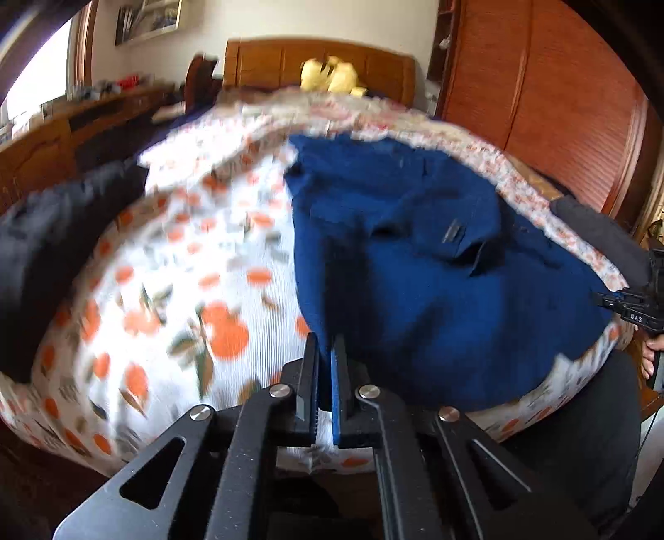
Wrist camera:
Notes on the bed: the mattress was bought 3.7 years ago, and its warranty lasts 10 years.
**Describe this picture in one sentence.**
A gripper's dark jaws reach toward a bed where a blue garment is spread out, with wooden furniture around the room and a hand holding a black device at the right edge.

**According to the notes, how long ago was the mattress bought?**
3.7 years ago

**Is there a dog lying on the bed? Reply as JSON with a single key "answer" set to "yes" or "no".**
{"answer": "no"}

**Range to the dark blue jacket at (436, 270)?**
From where the picture was taken, the dark blue jacket at (436, 270) is about 8 inches away.

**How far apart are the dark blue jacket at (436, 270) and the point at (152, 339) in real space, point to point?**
Straight-line distance, the dark blue jacket at (436, 270) to the point at (152, 339): 9 inches.

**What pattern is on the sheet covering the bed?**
It has orange fruit-like shapes and leaves printed on a white background.

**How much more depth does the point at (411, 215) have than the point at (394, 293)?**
Along the viewing axis, the point at (411, 215) lies beyond the point at (394, 293) by 3 inches.

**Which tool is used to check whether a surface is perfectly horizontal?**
A spirit level

